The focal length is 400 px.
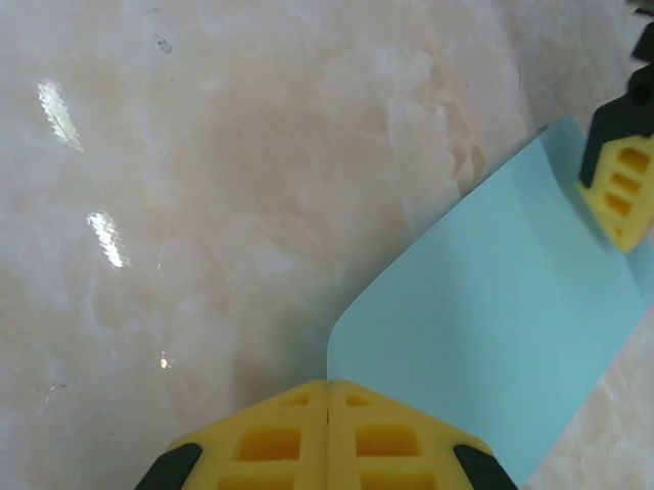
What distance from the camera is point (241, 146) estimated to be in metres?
0.117

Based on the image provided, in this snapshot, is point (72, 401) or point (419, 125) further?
point (419, 125)

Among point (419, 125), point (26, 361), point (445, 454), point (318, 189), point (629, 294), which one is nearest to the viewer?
point (445, 454)

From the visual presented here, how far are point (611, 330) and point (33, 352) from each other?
0.224 m

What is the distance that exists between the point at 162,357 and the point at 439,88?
0.137 meters

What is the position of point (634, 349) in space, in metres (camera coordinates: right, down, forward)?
(0.152, 0.050, 0.198)

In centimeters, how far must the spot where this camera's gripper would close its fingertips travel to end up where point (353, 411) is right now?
2.1

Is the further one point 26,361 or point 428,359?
point 428,359

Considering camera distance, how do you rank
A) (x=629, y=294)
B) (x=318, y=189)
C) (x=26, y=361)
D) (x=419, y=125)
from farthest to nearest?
1. (x=629, y=294)
2. (x=419, y=125)
3. (x=318, y=189)
4. (x=26, y=361)

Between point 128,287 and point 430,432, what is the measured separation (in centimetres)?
7.7

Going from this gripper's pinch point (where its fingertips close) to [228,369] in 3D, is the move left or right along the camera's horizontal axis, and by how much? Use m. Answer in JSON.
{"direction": "left", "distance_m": 0.027}

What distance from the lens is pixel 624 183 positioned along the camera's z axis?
0.150 m

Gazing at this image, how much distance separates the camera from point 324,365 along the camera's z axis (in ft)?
0.397

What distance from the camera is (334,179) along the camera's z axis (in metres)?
0.131

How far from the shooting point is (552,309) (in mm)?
169

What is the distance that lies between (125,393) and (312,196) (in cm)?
7.4

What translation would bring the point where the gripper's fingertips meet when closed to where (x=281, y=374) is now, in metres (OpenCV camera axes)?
(-0.014, 0.000, 0.021)

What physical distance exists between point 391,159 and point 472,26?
0.265ft

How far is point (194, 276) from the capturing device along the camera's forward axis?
0.352 feet

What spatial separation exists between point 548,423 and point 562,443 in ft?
0.044

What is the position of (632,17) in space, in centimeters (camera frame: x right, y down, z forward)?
(18.1, -13.8, 23.7)

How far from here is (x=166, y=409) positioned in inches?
3.94

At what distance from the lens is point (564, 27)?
203 mm

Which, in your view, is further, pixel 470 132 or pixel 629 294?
pixel 629 294

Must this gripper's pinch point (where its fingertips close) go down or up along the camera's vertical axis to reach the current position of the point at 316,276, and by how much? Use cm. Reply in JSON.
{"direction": "up", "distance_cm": 2.7}

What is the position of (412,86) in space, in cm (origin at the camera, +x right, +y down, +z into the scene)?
(3.2, -6.2, 15.1)

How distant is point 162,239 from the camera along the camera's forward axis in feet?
0.343
